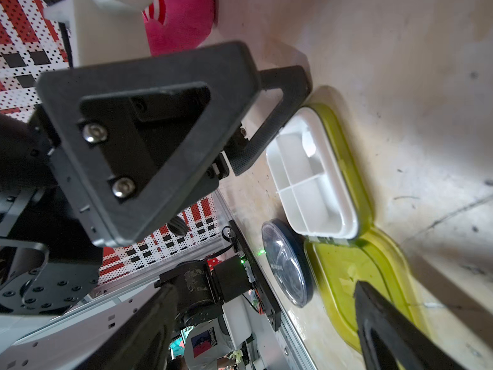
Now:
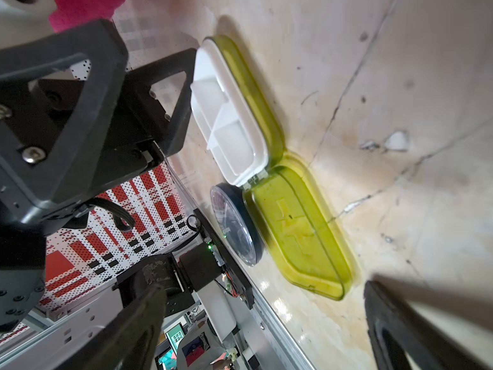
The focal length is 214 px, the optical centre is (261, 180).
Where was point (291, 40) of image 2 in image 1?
[397, 146]
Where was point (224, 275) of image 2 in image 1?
[252, 291]
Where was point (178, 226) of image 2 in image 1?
[207, 227]
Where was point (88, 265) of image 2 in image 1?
[126, 252]
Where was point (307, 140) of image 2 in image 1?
[392, 228]
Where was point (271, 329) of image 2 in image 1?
[295, 357]
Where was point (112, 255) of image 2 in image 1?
[147, 247]
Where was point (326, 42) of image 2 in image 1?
[441, 166]
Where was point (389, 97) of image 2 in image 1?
out of view
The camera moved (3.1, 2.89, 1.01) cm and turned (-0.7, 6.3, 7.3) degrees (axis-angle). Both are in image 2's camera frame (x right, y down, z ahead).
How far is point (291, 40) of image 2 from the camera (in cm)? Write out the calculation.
Match in image 1: (397, 146)
Lens distortion: small, but non-square pixels can throw off triangulation
Depth ~ 7.9 cm
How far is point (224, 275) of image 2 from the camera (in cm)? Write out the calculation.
Match in image 1: (252, 291)
Lens distortion: small, but non-square pixels can throw off triangulation
Depth ~ 36.2 cm
